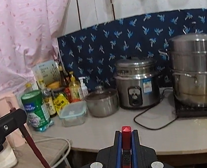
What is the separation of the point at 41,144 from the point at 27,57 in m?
0.604

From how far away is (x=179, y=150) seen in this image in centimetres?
45.0

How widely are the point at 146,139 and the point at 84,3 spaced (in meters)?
1.092

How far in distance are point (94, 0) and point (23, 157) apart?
1.127 metres

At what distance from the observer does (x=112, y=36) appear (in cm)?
102.0

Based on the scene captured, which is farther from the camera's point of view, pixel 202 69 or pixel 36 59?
pixel 36 59

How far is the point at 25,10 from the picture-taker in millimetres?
855

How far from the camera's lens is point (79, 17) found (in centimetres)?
117.4

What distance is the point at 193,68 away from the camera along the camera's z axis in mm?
559

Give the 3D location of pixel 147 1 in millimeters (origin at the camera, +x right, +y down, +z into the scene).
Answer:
(288, -600, 967)

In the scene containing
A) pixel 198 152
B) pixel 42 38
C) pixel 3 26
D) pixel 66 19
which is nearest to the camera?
pixel 198 152

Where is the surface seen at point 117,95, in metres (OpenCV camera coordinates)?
(0.075, 0.065, 0.851)

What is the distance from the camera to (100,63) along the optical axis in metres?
1.140

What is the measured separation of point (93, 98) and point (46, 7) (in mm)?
748

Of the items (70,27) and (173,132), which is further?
(70,27)

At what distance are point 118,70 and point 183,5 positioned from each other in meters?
0.675

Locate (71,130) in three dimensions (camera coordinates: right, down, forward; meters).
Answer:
(-0.167, 0.230, 0.750)

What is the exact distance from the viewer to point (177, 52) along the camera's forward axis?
60.7 cm

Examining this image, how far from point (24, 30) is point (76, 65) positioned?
1.645 ft

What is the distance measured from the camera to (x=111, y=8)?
1071 millimetres

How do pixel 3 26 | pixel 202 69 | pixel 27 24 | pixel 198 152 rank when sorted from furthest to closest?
pixel 27 24
pixel 3 26
pixel 202 69
pixel 198 152

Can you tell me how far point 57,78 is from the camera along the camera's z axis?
1174mm

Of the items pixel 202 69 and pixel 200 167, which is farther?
pixel 200 167
